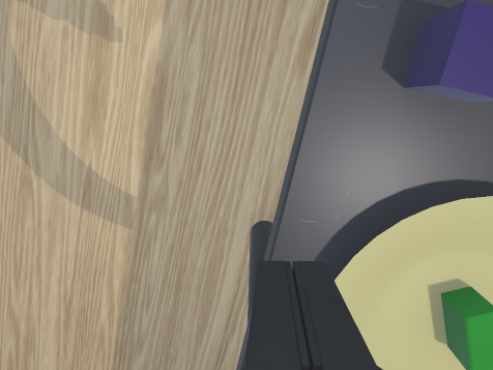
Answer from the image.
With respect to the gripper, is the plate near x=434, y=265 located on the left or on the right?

Relative to my fingers, the plate near x=434, y=265 is on my right.

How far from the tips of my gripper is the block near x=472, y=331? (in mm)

The distance separating the block near x=472, y=331 from the fingertips is 208 mm.

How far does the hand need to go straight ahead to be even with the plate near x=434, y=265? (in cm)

For the fingertips to be even with the plate near x=434, y=265, the arm must advance 14.1 cm.

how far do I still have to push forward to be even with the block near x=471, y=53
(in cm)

For the fingertips to be even with the block near x=471, y=53, the arm must advance 9.4 cm.

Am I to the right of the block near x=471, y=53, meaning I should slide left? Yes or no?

No

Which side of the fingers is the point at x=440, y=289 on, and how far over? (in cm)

The horizontal offset in the image from the tool tip to the point at x=440, y=289 is 13.9 cm right.

